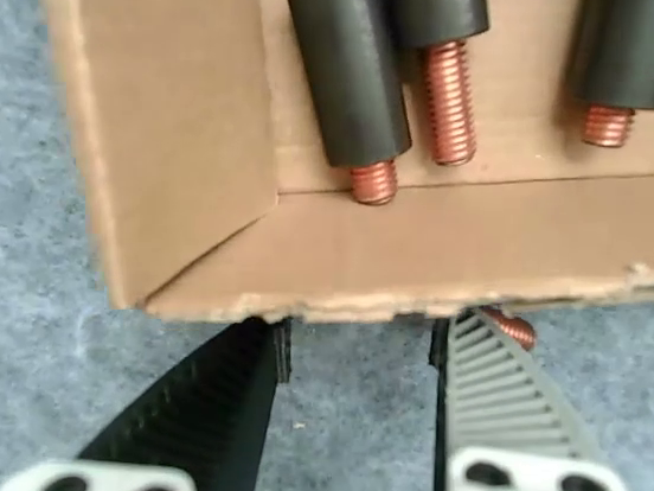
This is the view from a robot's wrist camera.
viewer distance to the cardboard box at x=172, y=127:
2.8 inches
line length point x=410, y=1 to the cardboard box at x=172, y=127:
1.7 inches
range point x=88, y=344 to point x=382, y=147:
3.3 inches
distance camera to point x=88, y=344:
4.9 inches
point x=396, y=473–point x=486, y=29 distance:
4.3 inches
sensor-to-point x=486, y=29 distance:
3.4 inches
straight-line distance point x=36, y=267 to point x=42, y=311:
0.4 inches
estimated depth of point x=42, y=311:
4.8 inches
